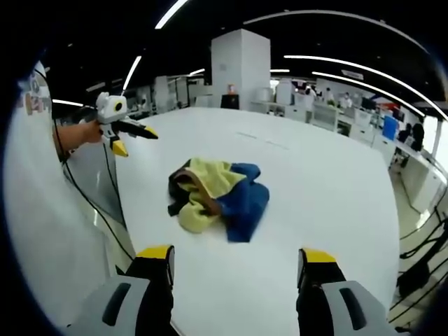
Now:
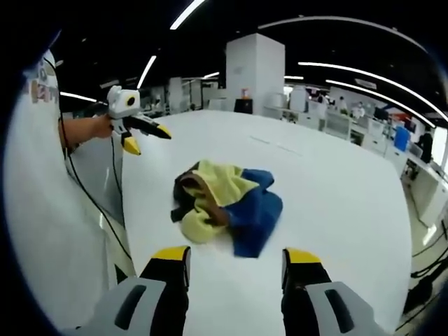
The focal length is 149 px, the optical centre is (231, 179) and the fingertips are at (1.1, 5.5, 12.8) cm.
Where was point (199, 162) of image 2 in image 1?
[191, 160]
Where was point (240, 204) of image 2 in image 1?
[230, 195]
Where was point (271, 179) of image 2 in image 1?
[257, 171]
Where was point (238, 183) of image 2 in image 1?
[227, 176]
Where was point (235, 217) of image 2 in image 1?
[227, 207]
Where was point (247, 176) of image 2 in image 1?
[235, 170]
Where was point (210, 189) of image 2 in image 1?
[202, 184]
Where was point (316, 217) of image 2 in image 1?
[302, 205]
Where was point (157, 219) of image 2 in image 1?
[155, 215]
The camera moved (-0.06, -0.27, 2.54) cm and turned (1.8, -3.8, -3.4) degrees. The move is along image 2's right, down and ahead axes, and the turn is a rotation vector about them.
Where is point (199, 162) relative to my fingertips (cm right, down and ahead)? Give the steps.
Same point in image 1: (191, 160)
Lens distortion: small
Without the rotation = (191, 160) rotated by (-1.8, 3.8, 3.4) degrees = (203, 163)
Parallax in x = 203 − 199 = 4 px, too small to triangulate
Depth ≈ 34.8 cm
Right of the camera ≈ -7.6 cm
Down from the camera ≈ -4.1 cm
From the fingertips = (right, down, depth) − fingertips = (-7.6, -4.1, 34.8) − (1.1, 5.5, 12.8) = (-8.7, -9.6, 22.0) cm
Between the fingers? no
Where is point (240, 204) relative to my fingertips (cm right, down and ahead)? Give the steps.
Same point in image 1: (230, 195)
Lens distortion: small
Without the rotation = (230, 195) rotated by (-1.8, 3.8, 3.4) degrees = (239, 200)
Parallax in y = 200 − 204 = -4 px, too small to triangulate
Depth ≈ 22.4 cm
Right of the camera = (x − centre x) × depth / focal length = (240 − 231) × 22.4 / 149 = 1.4 cm
Down from the camera = (y − centre y) × depth / focal length = (204 − 179) × 22.4 / 149 = 3.8 cm
From the fingertips = (right, down, depth) − fingertips = (1.4, 3.8, 22.4) − (1.1, 5.5, 12.8) = (0.3, -1.7, 9.6) cm
Between the fingers? no
